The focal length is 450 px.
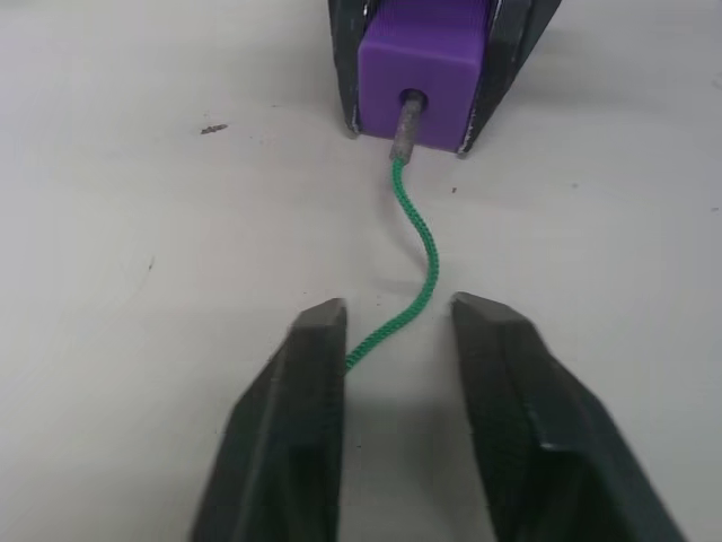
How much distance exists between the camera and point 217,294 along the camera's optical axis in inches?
4.00

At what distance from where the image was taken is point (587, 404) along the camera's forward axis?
0.212 feet

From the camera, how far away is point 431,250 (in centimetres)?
10.3

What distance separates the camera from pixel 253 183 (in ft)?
0.384

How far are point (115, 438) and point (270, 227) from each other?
0.056 meters

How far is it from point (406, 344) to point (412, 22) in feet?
0.248

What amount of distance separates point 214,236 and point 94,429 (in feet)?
0.159

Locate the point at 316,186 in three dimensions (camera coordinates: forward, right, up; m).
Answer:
(0.116, -0.012, 0.022)

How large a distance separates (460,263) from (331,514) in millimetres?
62

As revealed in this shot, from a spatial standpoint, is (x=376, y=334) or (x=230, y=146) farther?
(x=230, y=146)

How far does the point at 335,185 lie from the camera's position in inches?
4.58

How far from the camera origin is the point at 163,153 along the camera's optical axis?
4.83 inches

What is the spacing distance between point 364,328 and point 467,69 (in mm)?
62

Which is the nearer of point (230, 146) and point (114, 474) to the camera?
point (114, 474)

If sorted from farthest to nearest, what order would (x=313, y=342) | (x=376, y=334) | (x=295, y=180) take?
(x=295, y=180) → (x=376, y=334) → (x=313, y=342)

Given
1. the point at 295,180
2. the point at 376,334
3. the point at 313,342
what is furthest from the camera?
the point at 295,180

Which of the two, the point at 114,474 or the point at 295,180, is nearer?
the point at 114,474

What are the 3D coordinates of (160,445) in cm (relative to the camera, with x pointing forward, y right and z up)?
(8.6, -3.9, -3.4)

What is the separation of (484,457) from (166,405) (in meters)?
0.062

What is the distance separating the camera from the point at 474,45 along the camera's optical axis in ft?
0.331

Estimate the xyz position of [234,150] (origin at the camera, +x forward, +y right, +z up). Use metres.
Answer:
(0.123, -0.035, 0.033)

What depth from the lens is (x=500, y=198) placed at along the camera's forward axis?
0.115m

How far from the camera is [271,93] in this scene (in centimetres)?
13.4
